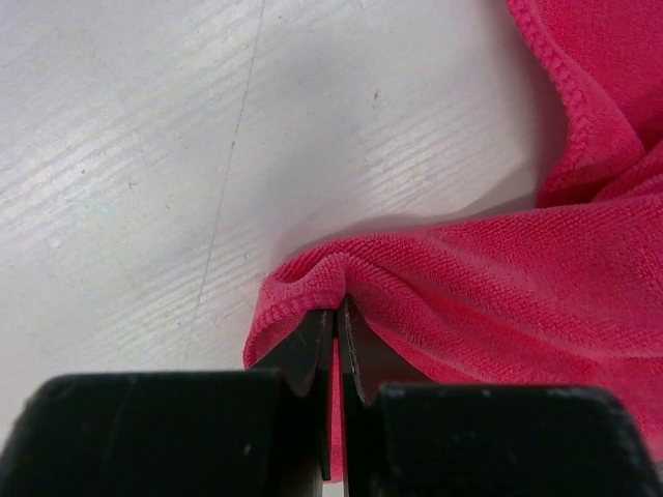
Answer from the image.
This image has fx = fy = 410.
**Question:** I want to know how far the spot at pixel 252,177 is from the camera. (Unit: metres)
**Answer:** Around 0.139 metres.

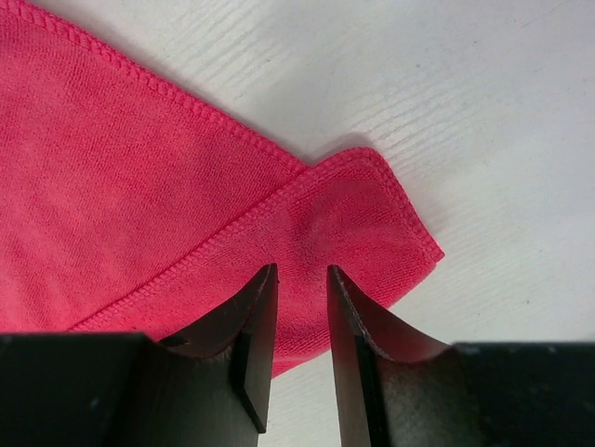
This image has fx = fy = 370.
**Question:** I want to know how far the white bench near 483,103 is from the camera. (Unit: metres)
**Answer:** Around 0.146 metres.

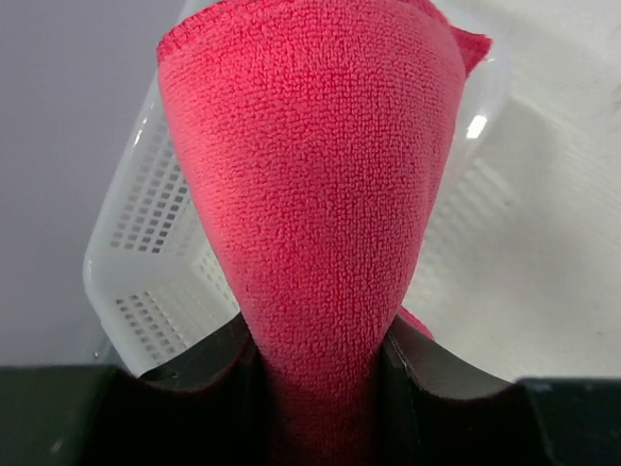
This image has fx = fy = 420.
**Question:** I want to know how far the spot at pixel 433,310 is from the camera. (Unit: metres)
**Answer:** Around 0.321 metres.

